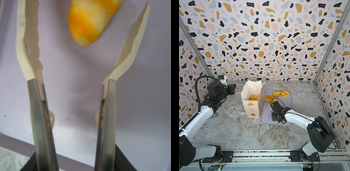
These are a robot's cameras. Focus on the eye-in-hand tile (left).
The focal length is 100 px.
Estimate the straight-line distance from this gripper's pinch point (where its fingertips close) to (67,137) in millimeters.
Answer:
47

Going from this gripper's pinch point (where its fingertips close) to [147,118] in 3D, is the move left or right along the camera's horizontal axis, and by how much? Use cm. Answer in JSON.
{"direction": "right", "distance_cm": 8.9}

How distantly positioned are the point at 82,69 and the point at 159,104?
0.359 ft

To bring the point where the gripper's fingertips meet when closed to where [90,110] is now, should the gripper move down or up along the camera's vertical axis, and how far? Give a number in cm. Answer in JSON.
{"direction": "up", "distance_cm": 1.8}

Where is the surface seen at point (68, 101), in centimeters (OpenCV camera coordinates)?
(-2.4, 2.1, 13.1)

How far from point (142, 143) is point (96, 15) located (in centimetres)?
15.8

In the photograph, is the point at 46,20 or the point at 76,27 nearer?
the point at 76,27

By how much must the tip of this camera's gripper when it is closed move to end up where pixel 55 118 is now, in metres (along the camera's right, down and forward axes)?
(-0.034, -0.007, 0.037)

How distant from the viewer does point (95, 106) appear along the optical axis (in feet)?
0.433

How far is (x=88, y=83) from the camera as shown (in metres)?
0.130

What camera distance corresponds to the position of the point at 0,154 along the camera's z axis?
5.34 inches

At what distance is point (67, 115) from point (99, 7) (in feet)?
0.406

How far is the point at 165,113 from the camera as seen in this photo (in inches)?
5.29

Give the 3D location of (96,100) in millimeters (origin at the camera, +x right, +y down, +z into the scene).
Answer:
(13, 19, 132)

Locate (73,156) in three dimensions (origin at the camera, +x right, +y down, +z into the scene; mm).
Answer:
(-17, 94, 135)

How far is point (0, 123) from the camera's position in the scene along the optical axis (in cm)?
13.0

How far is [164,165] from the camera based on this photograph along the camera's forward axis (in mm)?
138

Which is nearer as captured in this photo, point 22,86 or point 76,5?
point 76,5

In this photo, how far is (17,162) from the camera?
137mm

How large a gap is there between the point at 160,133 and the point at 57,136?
5.49 inches

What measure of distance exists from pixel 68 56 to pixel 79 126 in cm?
9.1

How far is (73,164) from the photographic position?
13.2 centimetres

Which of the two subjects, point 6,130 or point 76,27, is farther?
point 6,130

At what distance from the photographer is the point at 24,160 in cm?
13.7

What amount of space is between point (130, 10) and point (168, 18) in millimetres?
47
